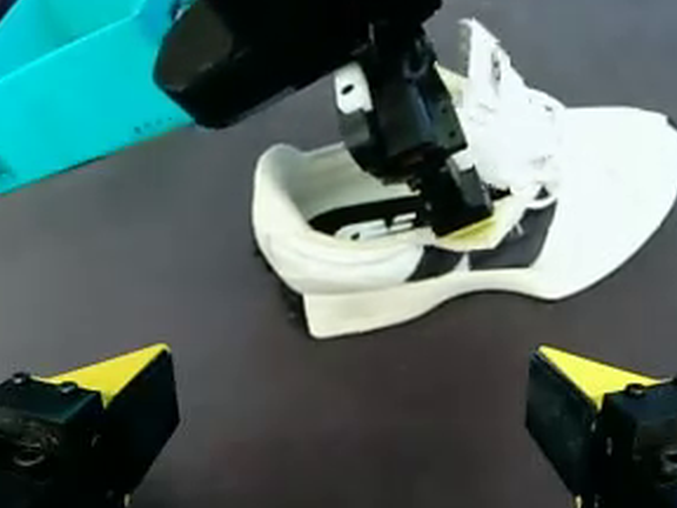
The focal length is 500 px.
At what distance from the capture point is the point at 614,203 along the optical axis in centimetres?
26.3

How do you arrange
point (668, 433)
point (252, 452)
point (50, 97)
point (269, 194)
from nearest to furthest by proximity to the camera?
point (668, 433), point (269, 194), point (252, 452), point (50, 97)

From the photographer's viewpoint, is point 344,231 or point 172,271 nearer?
point 344,231

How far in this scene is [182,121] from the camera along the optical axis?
0.485 m

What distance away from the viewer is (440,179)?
19.1 centimetres

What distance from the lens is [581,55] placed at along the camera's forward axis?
40.8cm

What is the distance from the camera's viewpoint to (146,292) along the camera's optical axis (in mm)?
385

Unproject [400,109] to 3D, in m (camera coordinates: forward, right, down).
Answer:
(0.159, 0.021, -0.048)

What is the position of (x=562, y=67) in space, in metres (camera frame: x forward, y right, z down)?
(0.406, 0.210, -0.168)

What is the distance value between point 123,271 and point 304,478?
0.237 metres

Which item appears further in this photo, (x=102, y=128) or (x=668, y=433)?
(x=102, y=128)

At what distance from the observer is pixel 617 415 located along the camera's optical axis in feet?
0.231

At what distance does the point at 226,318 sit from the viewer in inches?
13.94

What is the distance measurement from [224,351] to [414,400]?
13.5 centimetres

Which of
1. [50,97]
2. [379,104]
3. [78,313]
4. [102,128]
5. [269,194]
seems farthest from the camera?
[102,128]

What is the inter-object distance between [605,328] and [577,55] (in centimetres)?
27.8

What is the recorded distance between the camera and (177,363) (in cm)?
34.2

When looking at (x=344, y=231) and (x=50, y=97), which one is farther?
(x=50, y=97)

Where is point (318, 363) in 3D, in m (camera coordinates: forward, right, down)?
(0.318, -0.013, 0.071)

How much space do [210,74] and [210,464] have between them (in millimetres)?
243

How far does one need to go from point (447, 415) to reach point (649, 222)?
17.2cm

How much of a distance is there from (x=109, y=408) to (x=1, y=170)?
0.563m

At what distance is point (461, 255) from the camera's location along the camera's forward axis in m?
0.280
